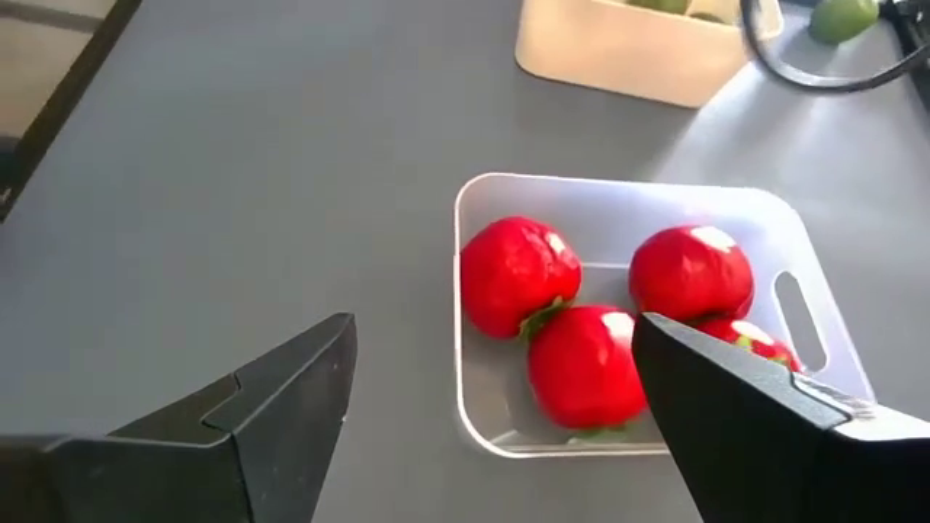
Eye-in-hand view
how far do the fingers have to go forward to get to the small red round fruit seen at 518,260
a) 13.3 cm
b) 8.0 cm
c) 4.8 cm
a) 13.3 cm
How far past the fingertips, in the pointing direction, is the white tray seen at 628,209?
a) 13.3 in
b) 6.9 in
b) 6.9 in
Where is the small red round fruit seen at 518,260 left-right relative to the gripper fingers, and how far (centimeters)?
Right 1.7 cm.
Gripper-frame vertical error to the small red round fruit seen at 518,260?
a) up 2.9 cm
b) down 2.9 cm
b) down 2.9 cm
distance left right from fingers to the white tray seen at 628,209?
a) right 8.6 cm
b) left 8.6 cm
a) right 8.6 cm
